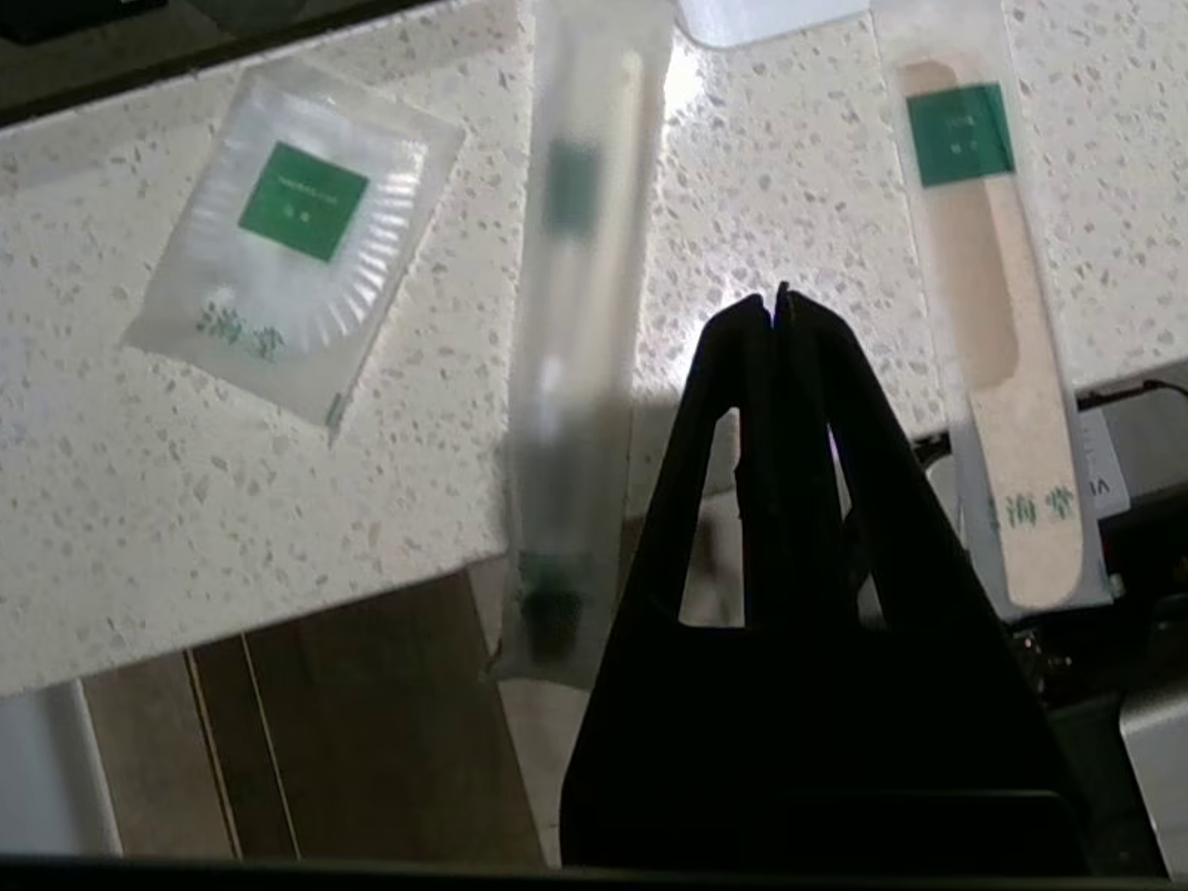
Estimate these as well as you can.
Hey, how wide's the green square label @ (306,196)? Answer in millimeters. 29 millimeters.
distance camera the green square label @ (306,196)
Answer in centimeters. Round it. 28 centimeters.
